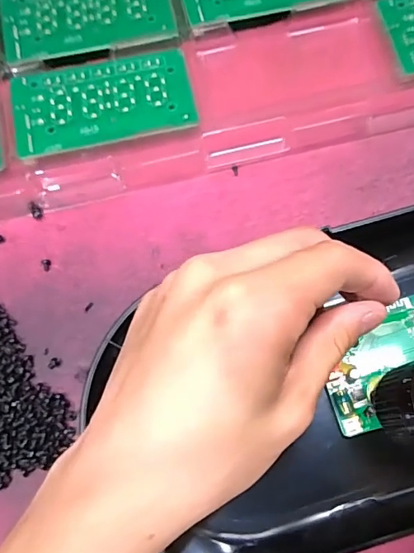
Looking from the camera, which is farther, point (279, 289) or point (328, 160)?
point (328, 160)

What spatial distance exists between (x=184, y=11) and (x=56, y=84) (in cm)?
9.3

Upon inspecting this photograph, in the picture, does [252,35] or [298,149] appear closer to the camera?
[298,149]

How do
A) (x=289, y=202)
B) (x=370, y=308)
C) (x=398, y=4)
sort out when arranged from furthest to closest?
(x=398, y=4) > (x=289, y=202) > (x=370, y=308)

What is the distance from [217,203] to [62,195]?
9.0cm

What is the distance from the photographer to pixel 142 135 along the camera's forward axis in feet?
0.96

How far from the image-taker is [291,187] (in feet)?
0.92

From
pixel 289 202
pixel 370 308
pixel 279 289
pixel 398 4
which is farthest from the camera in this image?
pixel 398 4

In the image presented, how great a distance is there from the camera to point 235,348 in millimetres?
130

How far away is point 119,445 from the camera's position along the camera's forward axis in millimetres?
145

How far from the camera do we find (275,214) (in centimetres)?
27.6

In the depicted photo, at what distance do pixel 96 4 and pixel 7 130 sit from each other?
0.10 metres

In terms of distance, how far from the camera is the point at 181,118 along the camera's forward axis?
0.963ft

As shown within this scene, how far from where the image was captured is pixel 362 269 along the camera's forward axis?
0.16 m

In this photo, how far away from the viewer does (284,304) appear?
0.13m

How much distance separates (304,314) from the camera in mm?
140

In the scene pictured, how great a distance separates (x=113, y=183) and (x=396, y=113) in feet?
0.57

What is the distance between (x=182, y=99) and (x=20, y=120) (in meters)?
0.10

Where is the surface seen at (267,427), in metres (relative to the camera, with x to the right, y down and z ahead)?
(0.020, 0.049, 0.144)

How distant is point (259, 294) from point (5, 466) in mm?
181

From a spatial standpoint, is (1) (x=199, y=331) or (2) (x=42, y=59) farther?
(2) (x=42, y=59)

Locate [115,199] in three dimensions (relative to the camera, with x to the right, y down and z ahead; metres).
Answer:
(-0.052, -0.043, 0.285)

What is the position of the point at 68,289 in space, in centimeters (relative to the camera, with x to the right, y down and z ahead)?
(-7.7, 0.9, 27.3)
